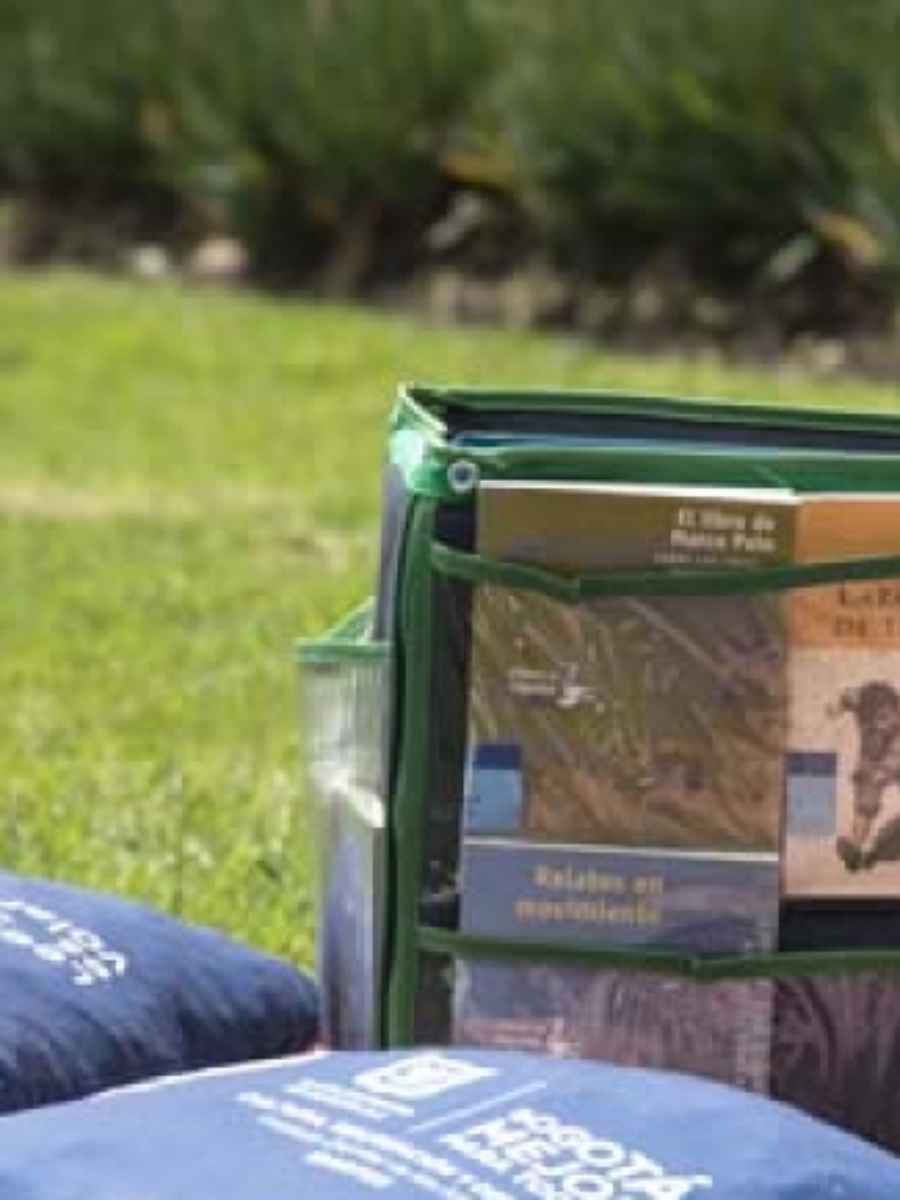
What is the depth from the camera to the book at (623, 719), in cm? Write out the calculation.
Opposite edges: (467, 719), (786, 719)
True span across the line of sight ~ 33.1 cm
Span in the image = 786 - 467 = 319 px
Focal length ~ 8350 px
Depth = focal length * true span / span in the image = 8350 * 33.1 / 319 = 866.4 cm
